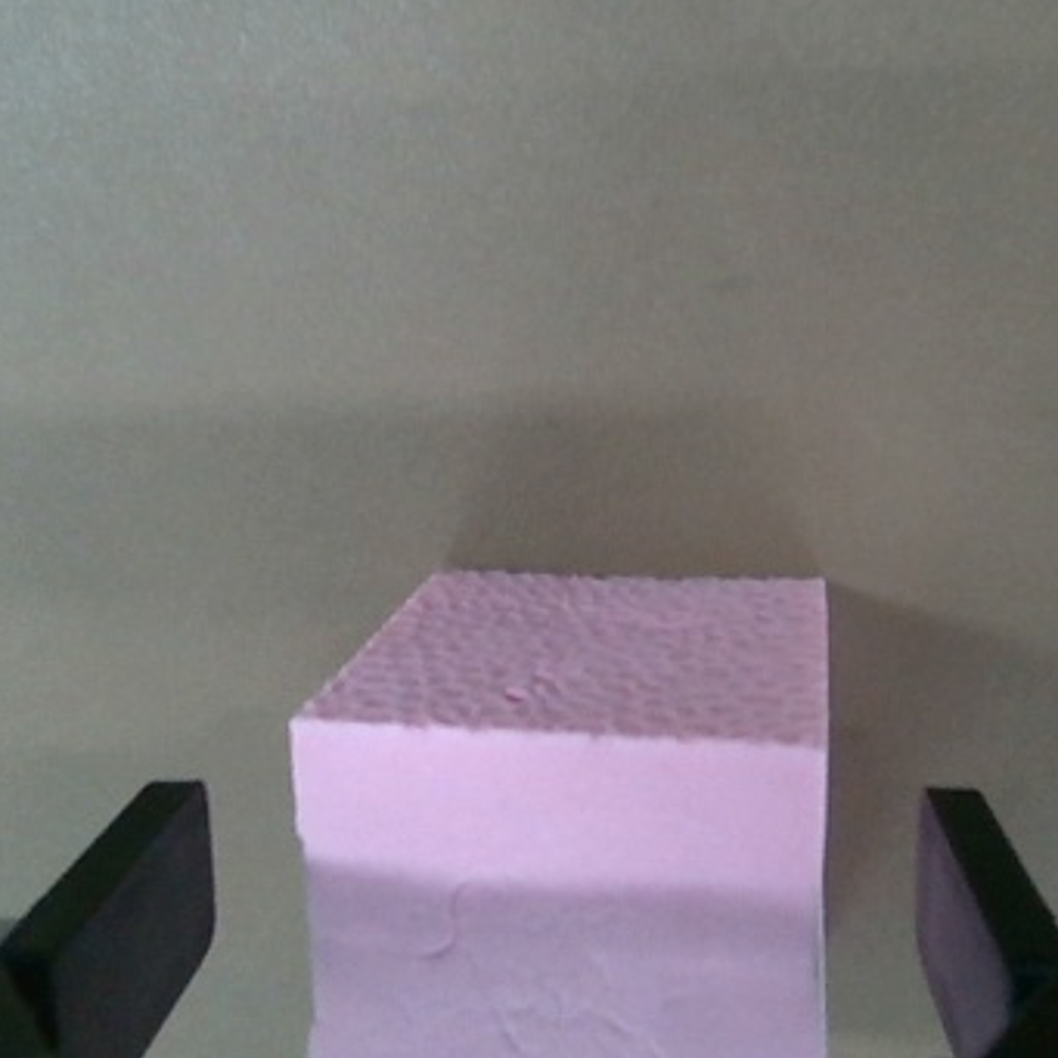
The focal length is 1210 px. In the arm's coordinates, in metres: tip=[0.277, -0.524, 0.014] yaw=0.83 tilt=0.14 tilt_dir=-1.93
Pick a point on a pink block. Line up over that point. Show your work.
Pink block: at (566, 873)
Spot straight below the gripper: (564, 855)
Gap right in the picture ~ 0.008 m
Gap up in the picture ~ 0.019 m
Picture right, in the arm's axes = (cos(yaw), sin(yaw)) = (cos(0.83), sin(0.83)) = (0.675, 0.738)
Picture up, in the arm's axes = (-sin(yaw), cos(yaw)) = (-0.738, 0.675)
Move = gap right * picture right + gap up * picture up = 0.008 * (0.675, 0.738) + 0.019 * (-0.738, 0.675) = (-0.009, 0.019) m
Goal = tip + move = (0.277, -0.524) + (-0.009, 0.019) = (0.268, -0.505) m
Distance to move = sqrt((-0.009)**2 + 0.019**2) = 0.021 m
Lined up before the move (within 0.02 m)? 0.021 >= 0.02, so no
